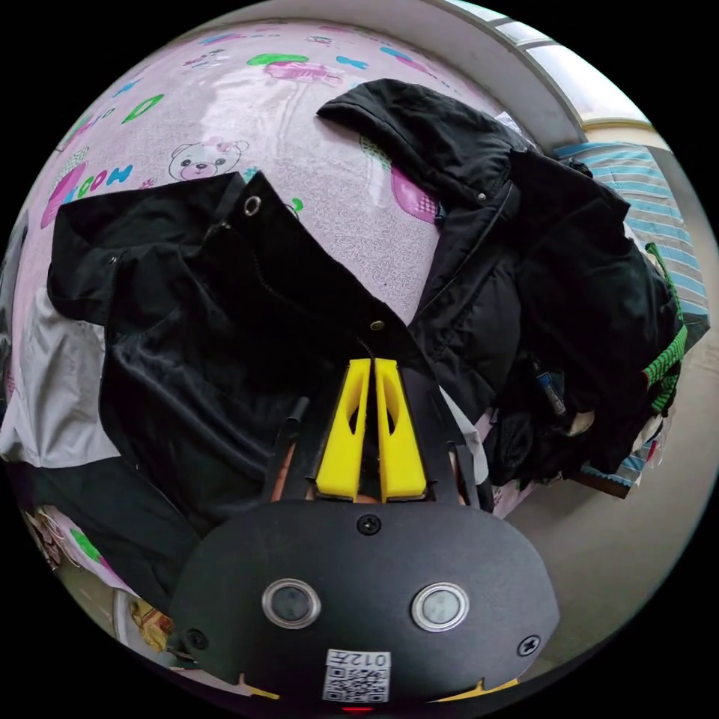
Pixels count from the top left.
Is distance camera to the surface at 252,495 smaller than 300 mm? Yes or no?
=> Yes.
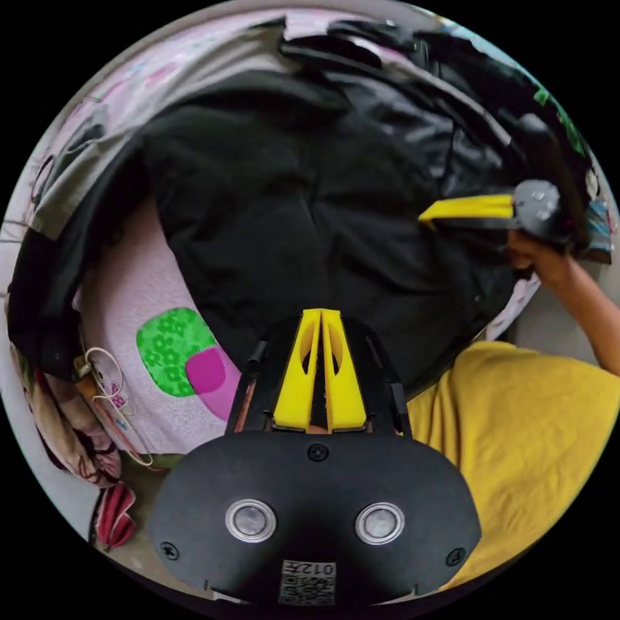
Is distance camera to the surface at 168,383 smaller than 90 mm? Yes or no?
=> No.
